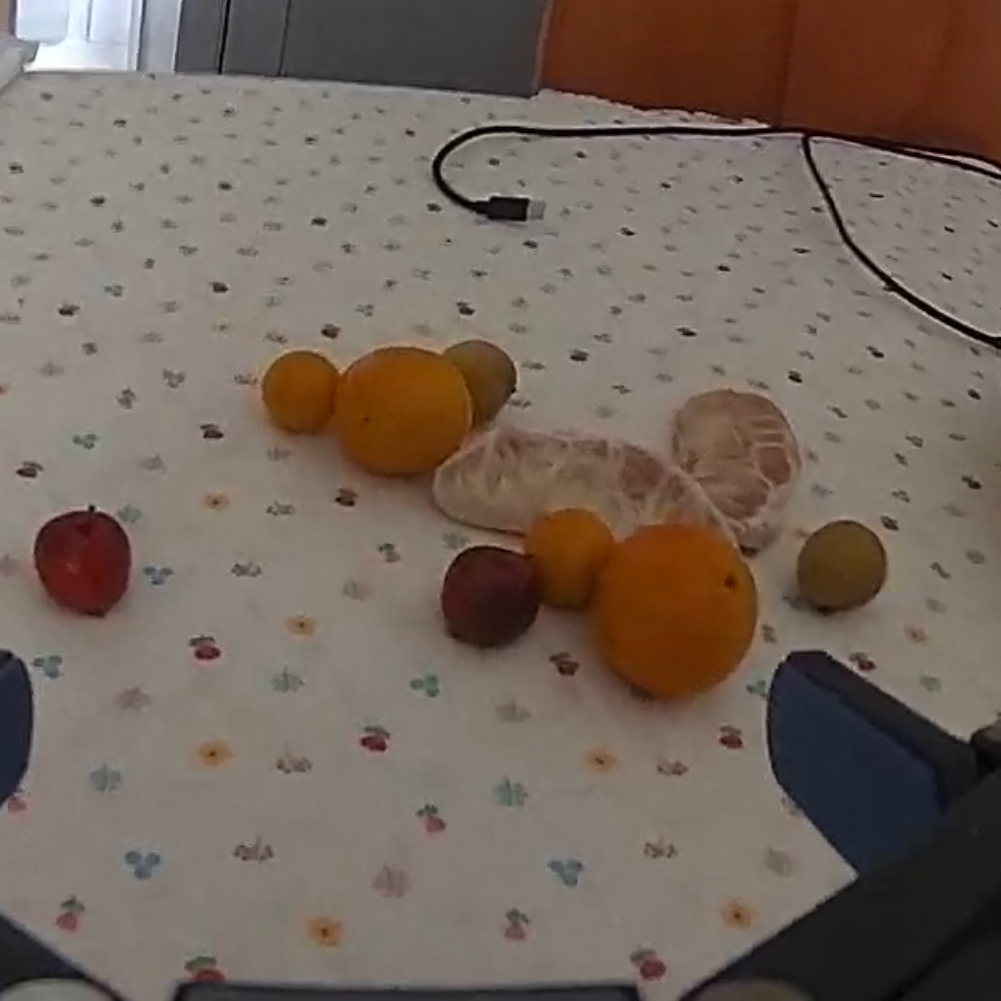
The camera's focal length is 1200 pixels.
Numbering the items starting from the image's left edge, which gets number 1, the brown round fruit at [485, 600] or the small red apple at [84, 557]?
the small red apple
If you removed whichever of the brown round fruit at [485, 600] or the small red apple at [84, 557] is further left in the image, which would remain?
the brown round fruit
